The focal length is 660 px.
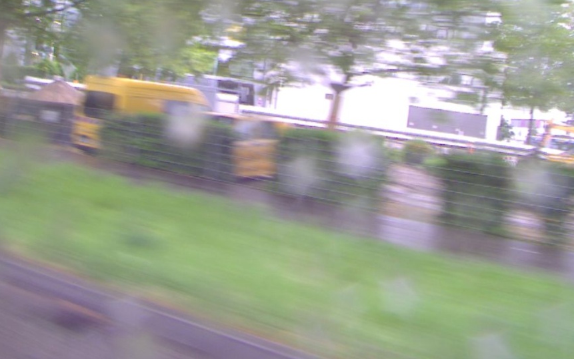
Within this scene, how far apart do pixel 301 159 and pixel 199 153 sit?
2.77 metres

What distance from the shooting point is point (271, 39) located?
22.6 metres

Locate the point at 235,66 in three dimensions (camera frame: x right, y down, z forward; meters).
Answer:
(-1.77, -3.72, 22.18)

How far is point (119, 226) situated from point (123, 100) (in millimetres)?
11599

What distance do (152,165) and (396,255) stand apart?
31.5ft

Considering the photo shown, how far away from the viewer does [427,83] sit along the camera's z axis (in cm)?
1376

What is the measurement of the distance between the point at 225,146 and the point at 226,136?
0.34 meters

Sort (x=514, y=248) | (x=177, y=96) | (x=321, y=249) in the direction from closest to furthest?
(x=321, y=249) < (x=514, y=248) < (x=177, y=96)

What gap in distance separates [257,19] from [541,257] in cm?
1241

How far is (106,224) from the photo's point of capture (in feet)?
24.5

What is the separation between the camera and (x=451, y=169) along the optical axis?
13.0 meters

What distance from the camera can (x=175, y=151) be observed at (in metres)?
16.4

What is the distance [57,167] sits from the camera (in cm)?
1147

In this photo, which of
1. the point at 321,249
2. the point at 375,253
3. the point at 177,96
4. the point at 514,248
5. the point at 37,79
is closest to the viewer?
the point at 321,249

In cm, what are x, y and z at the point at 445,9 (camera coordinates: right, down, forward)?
(349, -361, 1448)

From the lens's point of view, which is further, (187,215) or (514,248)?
(514,248)

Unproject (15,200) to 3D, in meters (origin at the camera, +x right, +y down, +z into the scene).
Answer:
(-3.24, 0.24, 7.77)

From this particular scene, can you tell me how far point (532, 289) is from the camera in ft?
23.7

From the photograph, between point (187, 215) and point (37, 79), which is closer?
point (187, 215)

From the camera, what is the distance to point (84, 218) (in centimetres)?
760

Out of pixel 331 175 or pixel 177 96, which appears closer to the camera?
pixel 331 175

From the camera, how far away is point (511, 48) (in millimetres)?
17287

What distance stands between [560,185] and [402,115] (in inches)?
2258
